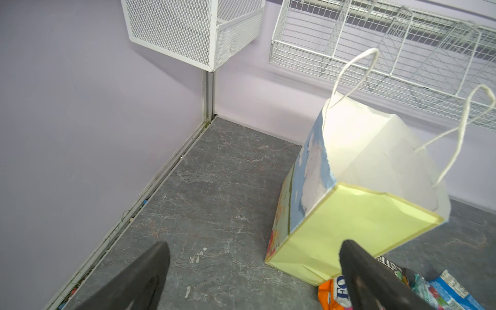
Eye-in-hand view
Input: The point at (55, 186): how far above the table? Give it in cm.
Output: Approx. 13.0 cm.
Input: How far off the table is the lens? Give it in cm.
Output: Approx. 38.8 cm.
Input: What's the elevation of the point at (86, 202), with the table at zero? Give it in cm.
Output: Approx. 6.9 cm.
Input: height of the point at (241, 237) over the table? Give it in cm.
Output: Approx. 0.0 cm.
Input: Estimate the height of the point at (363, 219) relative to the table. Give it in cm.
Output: Approx. 22.4 cm.
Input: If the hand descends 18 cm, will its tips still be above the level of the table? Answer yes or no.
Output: Yes.
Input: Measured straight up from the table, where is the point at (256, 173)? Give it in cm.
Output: Approx. 0.0 cm.
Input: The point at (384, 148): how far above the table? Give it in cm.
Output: Approx. 21.6 cm.
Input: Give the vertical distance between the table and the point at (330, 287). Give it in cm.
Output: Approx. 2.8 cm.
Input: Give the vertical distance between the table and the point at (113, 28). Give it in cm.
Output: Approx. 29.0 cm.
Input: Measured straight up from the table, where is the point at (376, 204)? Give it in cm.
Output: Approx. 25.1 cm.
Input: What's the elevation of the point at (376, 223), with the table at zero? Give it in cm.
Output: Approx. 22.5 cm.
